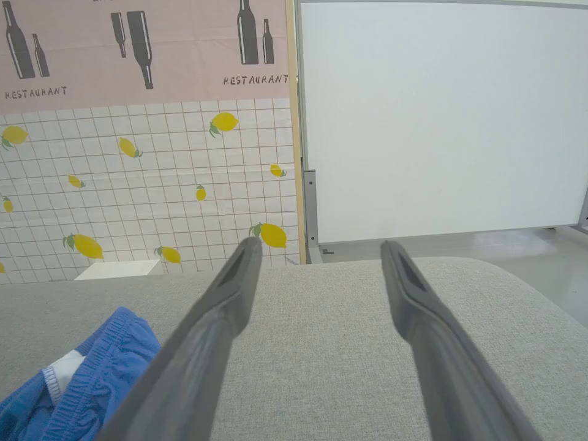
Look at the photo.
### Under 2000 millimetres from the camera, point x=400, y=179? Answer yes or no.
yes

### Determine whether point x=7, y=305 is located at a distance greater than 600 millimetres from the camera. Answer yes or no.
no

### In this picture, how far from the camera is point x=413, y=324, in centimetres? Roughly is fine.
8

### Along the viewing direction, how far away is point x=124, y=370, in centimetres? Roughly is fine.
23

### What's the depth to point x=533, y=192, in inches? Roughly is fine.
43

